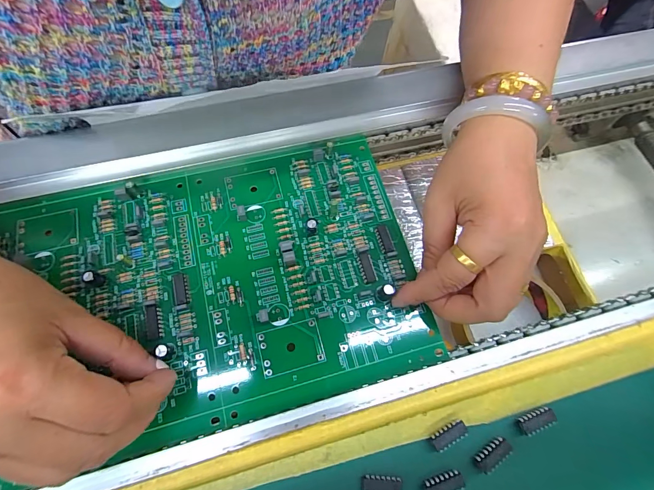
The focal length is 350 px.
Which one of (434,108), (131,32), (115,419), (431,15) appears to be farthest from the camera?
(431,15)

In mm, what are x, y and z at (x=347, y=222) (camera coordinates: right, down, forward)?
(14, -15, 235)

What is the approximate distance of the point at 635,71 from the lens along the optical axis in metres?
0.304

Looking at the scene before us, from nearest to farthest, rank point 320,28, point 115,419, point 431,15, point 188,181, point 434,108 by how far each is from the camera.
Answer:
point 115,419 < point 320,28 < point 188,181 < point 434,108 < point 431,15

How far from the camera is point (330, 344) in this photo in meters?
0.205

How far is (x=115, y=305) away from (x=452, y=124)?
240 millimetres

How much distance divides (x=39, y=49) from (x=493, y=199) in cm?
23.1

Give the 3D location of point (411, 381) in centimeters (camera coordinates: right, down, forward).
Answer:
(4.8, 7.7, 19.5)

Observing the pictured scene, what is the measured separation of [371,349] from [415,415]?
41 millimetres

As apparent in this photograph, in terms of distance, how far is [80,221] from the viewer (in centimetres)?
22.6

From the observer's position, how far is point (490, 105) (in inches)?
8.49

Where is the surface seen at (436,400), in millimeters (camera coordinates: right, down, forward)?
(58, 83, 185)

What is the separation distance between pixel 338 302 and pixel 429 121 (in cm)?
16.2

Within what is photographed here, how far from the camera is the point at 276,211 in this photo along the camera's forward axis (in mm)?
235

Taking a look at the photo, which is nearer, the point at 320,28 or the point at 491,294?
the point at 491,294

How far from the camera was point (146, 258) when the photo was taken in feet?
0.717

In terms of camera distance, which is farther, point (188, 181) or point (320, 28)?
point (188, 181)

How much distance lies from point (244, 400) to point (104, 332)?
0.080 meters

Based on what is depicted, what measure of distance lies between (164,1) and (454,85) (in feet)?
0.664

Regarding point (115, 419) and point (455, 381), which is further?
point (455, 381)

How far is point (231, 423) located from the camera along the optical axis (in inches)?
7.41

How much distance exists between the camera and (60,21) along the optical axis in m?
0.156

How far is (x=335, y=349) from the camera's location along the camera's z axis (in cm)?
20.4
